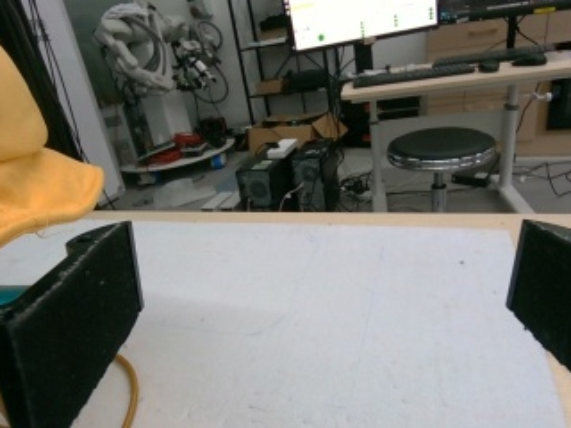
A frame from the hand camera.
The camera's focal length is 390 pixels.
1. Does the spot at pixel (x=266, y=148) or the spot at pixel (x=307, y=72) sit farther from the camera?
the spot at pixel (x=307, y=72)
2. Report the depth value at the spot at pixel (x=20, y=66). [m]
1.25 meters
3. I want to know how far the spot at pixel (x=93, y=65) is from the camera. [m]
2.83 meters
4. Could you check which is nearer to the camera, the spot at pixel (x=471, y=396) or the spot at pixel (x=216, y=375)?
the spot at pixel (x=471, y=396)
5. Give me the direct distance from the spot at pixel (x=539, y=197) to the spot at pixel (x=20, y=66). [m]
2.16 meters
